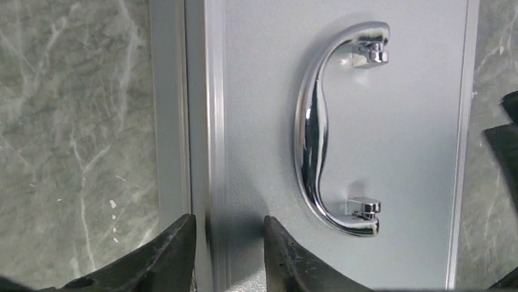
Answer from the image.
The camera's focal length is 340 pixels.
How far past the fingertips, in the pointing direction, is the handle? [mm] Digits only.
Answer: 62
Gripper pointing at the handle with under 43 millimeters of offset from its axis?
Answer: no
